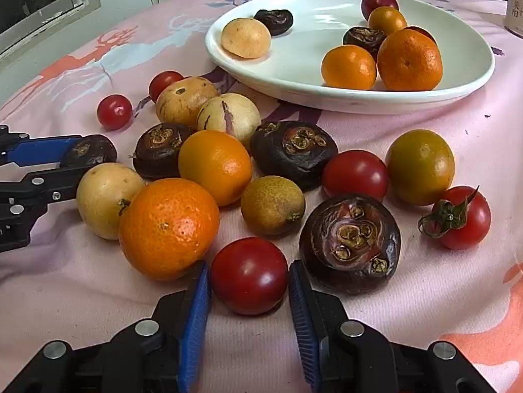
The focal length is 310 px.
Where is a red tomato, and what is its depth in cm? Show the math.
Pixel: (250, 270)
Endpoints: (210, 276), (287, 276)
Apparent span = 287 - 210 = 77 px
Actual span ~ 2.8 cm
Depth = focal length * actual span / apparent span = 310 * 2.8 / 77 = 11.3 cm
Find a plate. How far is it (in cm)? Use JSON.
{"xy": [295, 62], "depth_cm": 24.8}
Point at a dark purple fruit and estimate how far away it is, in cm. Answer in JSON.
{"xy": [351, 235], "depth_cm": 11.5}
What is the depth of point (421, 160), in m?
0.126
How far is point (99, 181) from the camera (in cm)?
13.9
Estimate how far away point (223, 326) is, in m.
0.112
